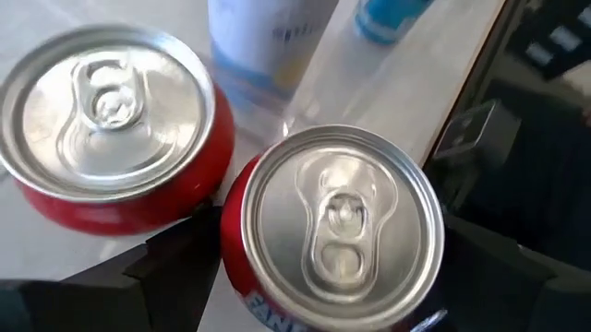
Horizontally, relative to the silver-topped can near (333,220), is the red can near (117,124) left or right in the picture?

left

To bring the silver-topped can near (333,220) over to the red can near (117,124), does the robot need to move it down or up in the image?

up

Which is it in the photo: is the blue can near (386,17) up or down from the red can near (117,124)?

up

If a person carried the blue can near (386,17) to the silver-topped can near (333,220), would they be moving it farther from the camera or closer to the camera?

closer

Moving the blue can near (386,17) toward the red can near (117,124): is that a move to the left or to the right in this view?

left

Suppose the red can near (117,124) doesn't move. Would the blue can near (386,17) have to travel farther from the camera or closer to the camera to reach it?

closer

